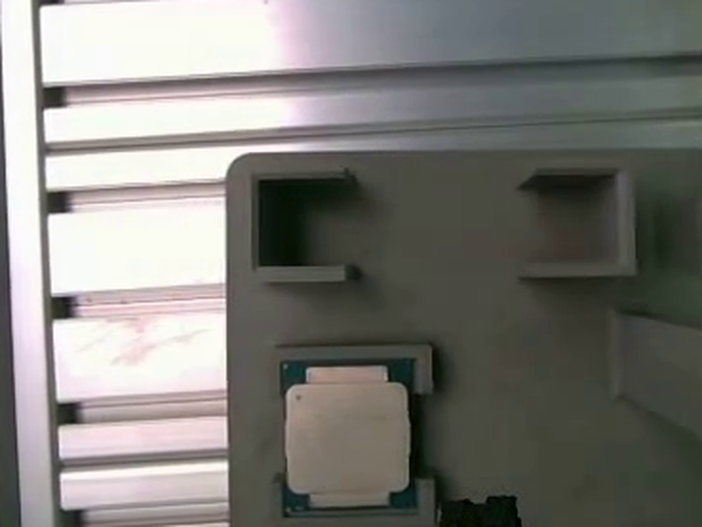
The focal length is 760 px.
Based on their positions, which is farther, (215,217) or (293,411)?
(215,217)

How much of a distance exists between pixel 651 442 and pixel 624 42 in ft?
0.500

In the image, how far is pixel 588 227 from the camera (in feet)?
0.899

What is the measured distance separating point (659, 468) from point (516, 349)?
0.230ft

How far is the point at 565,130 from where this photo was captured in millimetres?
282

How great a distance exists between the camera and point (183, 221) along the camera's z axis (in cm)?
29.3

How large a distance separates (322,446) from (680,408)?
121mm

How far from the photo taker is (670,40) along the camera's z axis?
279 mm

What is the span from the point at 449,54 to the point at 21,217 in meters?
0.174

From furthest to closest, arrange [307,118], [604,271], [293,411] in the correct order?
[307,118], [293,411], [604,271]

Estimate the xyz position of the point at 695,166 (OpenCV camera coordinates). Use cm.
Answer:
(13.0, -3.7, 27.3)

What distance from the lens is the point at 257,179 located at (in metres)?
0.245

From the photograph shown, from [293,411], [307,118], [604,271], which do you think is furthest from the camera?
[307,118]

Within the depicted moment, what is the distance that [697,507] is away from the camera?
27.3cm

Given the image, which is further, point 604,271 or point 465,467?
point 465,467

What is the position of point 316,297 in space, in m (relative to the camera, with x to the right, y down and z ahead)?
(-0.012, 0.012, 0.283)

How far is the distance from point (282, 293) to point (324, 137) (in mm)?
61

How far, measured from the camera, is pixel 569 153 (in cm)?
27.9

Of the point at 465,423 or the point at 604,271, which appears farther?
the point at 465,423

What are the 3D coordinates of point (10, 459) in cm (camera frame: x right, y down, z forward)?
(-12.6, 7.3, 29.7)

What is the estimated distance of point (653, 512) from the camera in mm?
274

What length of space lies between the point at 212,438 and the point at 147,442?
2.4 centimetres

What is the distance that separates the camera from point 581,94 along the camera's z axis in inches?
11.10
